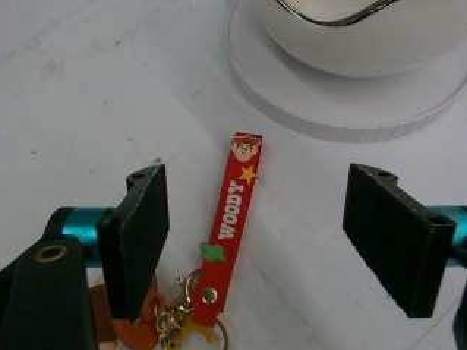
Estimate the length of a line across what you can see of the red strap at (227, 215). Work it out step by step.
Physical size ≈ 10.4 cm
Endpoints: (200, 322), (248, 135)
Size in pixels = √((248 - 200)² + (322 - 135)²) = 193 px
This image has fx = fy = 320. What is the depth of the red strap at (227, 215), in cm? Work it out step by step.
Depth = focal length × physical size / size in pixels = 320 × 10.4 / 193 = 17.2 cm
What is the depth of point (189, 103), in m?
0.22
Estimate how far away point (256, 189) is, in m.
0.19
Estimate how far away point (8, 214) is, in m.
0.20
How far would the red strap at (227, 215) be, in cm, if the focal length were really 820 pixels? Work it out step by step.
Depth = focal length × physical size / size in pixels = 820 × 10.4 / 193 = 44.2 cm
